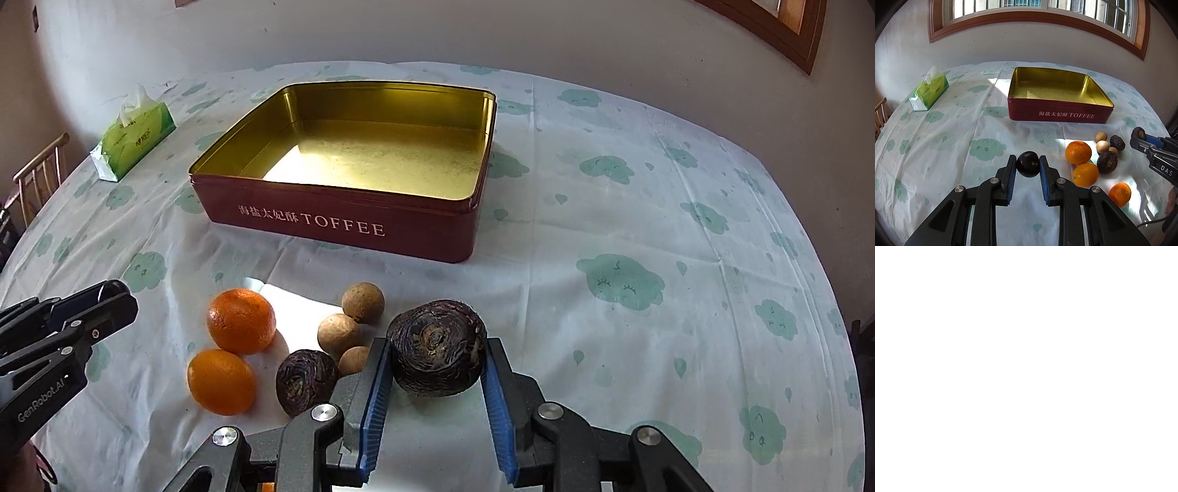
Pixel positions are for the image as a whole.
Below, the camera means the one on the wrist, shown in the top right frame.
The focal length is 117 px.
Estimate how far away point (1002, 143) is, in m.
0.194
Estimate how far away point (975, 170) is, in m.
0.158
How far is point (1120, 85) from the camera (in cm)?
44.4
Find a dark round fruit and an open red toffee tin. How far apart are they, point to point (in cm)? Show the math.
Dark round fruit: pixel (1027, 166), depth: about 10.7 cm
Open red toffee tin: pixel (1060, 113), depth: about 21.7 cm
Gap in the image plane: about 9.1 cm
Depth gap = 21.7 - 10.7 = 11.0 cm
Total distance = sqrt(gap in the image plane^2 + depth gap^2) = sqrt(9.1^2 + 11.0^2) = 14.3 cm
